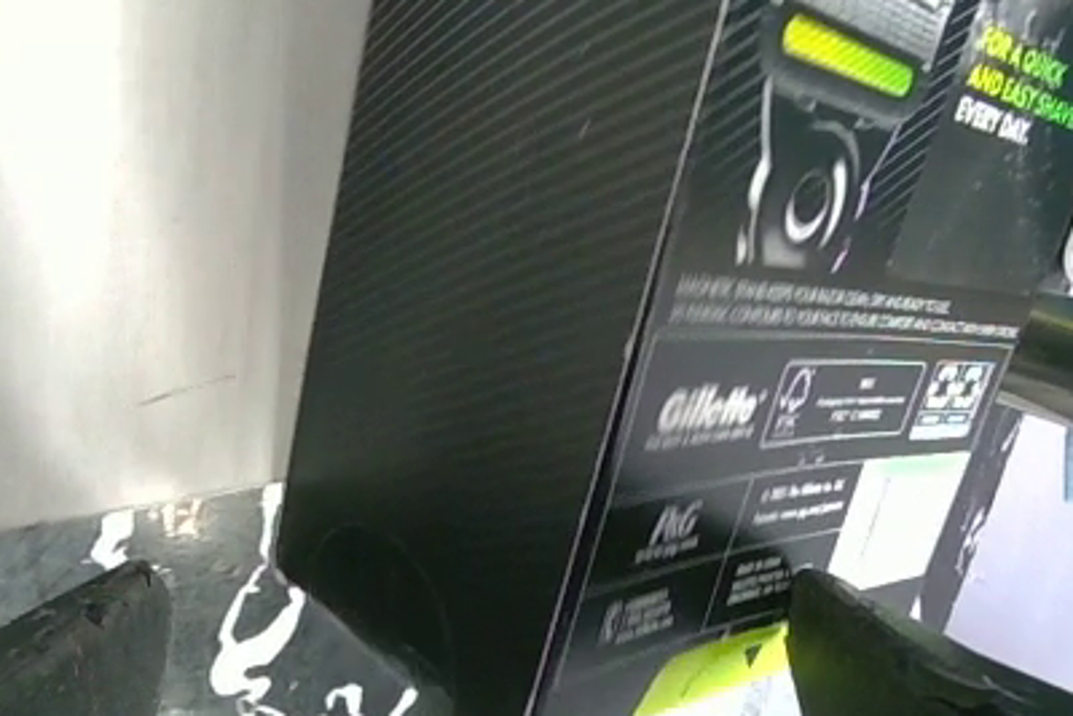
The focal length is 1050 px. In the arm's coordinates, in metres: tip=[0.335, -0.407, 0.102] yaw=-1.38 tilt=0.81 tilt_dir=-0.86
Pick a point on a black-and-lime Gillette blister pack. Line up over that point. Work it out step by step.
Black-and-lime Gillette blister pack: at (736, 95)
Going straight down, the gripper lands at: (484, 595)
Offset right in the image ≈ 0.007 m
Offset up in the image ≈ 0.072 m
Image right, in the arm's axes = (cos(yaw), sin(yaw)) = (cos(-1.38), sin(-1.38)) = (0.190, -0.982)
Image up, in the arm's axes = (-sin(yaw), cos(yaw)) = (0.982, 0.190)
Move = offset right × image right + offset up × image up = 0.007 × (0.190, -0.982) + 0.072 × (0.982, 0.190) = (0.072, 0.007) m
Target = tip + move = (0.335, -0.407) + (0.072, 0.007) = (0.407, -0.400) m
Length of the move = √(0.072² + 0.007²) = 0.072 m
Lined up to begin with (within 0.02 m)? 0.072 ≥ 0.02, so no
